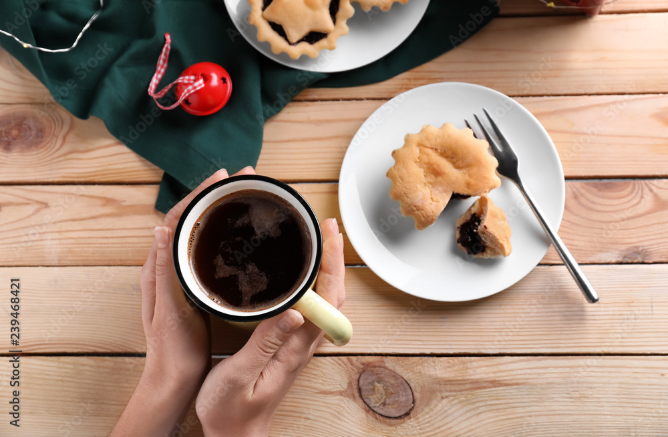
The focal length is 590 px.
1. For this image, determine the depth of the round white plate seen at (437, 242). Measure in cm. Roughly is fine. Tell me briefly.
Looks like 44 cm.
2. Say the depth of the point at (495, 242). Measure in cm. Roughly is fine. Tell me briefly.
Somewhere near 41 cm.
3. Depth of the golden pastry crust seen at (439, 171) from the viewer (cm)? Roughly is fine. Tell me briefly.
42 cm from the camera.
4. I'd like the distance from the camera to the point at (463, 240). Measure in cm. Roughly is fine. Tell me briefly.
43 cm from the camera.
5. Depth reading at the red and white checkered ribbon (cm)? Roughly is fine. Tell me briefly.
Looks like 42 cm.
